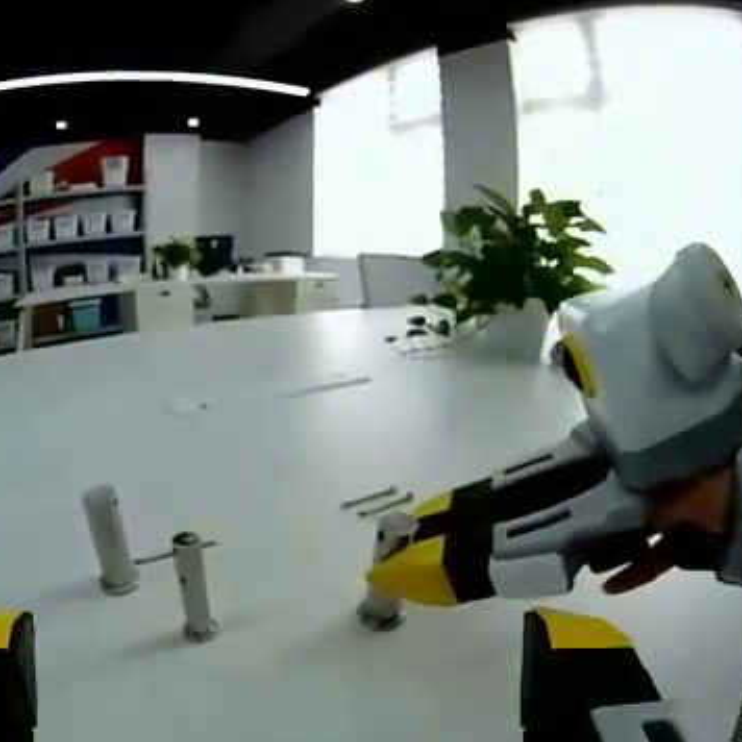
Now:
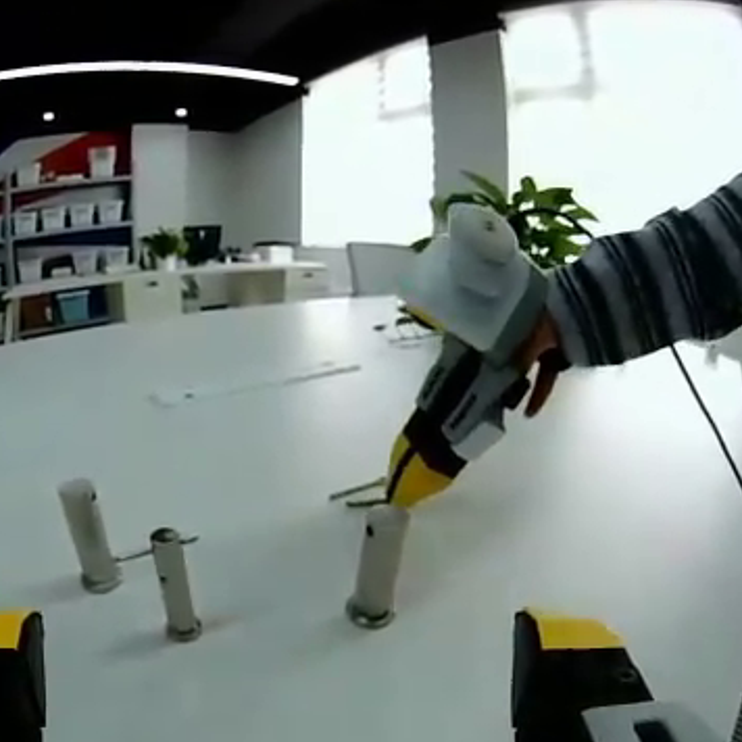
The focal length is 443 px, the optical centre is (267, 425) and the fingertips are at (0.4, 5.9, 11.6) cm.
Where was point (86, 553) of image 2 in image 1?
[106, 556]
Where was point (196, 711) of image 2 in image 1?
[212, 708]
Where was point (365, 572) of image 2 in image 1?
[376, 576]
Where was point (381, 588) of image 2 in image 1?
[391, 592]
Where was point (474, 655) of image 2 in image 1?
[482, 657]
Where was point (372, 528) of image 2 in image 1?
[383, 534]
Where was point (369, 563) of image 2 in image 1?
[380, 568]
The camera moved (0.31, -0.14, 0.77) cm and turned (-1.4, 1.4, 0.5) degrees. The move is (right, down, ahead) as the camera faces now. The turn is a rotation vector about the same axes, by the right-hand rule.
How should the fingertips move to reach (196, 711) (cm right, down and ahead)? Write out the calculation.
Match in image 1: (212, 708)
Lens distortion: significant, but it mostly cancels in the depth
Without the rotation = (212, 708) rotated by (1.4, -1.4, -0.5) degrees = (204, 694)
Parallax in y = 694 - 711 = -17 px
Pixels from centre = 694 - 425 = 269 px
Depth = (focal length * move down - pixels from centre * move ahead) / parallax = (443 * (-0.14) - 269 * 0.77) / (-17) = (-62.02 - 207.13) / (-17) = -269.15 / (-17) = 15.8 cm
Right of the camera: about -3.0 cm
Down from the camera: about 12.2 cm
From the fingertips = (right, down, depth) - fingertips = (-3.0, 12.2, 15.8) - (0.4, 5.9, 11.6) = (-3.4, 6.3, 4.2) cm
Would closing now pinch that exact spot? no
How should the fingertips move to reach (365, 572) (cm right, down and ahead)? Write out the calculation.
Match in image 1: (376, 576)
Lens distortion: too large to triangulate
Estimated depth: about 19.9 cm
Right of the camera: about 4.7 cm
Down from the camera: about 7.0 cm
From the fingertips = (right, down, depth) - fingertips = (4.7, 7.0, 19.9) - (0.4, 5.9, 11.6) = (4.3, 1.1, 8.3) cm
Would closing now pinch that exact spot? no
